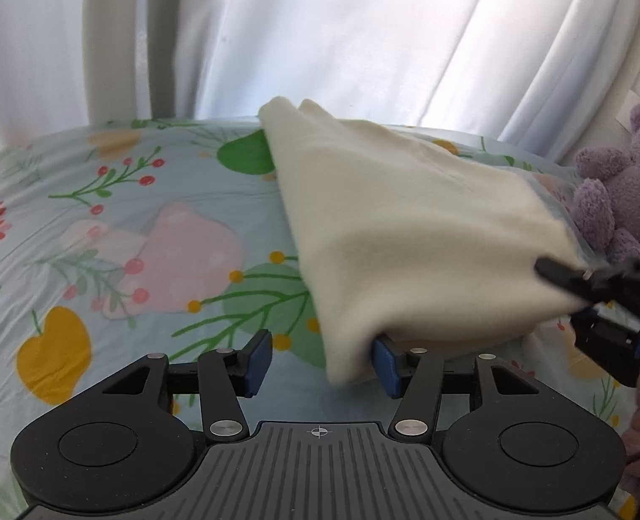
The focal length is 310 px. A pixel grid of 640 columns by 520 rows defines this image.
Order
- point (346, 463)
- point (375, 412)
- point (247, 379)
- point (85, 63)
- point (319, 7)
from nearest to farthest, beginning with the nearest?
point (346, 463) → point (247, 379) → point (375, 412) → point (85, 63) → point (319, 7)

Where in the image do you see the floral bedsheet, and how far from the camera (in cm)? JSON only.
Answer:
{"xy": [128, 236], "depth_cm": 19.6}

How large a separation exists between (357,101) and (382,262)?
0.339m

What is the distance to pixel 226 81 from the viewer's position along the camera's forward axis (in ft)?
1.060

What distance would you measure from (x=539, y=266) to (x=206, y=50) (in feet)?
1.241

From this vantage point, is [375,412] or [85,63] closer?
[375,412]

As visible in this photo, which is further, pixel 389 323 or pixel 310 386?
pixel 310 386

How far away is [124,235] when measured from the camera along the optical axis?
0.640 ft

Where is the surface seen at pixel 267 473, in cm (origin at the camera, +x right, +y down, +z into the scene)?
(-1.0, 3.9, 4.8)

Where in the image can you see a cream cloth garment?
(401,219)

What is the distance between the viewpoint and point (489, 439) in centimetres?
5.2

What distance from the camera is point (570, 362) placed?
211 mm

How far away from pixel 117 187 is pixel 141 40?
173mm

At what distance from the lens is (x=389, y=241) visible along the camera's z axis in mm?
166

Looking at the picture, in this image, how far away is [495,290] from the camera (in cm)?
15.4

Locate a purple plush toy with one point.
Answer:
[615, 185]

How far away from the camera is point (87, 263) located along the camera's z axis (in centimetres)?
17.4

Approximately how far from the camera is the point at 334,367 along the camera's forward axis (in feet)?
0.483

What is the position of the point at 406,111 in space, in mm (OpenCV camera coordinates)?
(134, -231, 437)

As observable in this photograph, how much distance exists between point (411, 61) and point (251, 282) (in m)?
0.374
